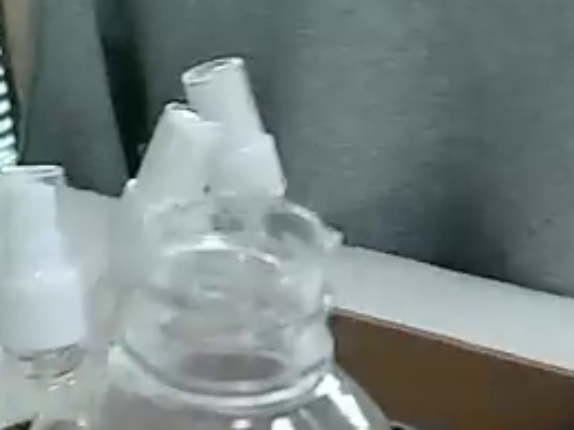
### Do you think the spot at pixel x=486, y=5 or the spot at pixel x=365, y=342 is closer to the camera?
the spot at pixel x=365, y=342

### How far off is the spot at pixel x=391, y=309 from whoever took this picture?
47.8 centimeters

### depth from camera for the spot at pixel x=76, y=95
55.6 centimeters

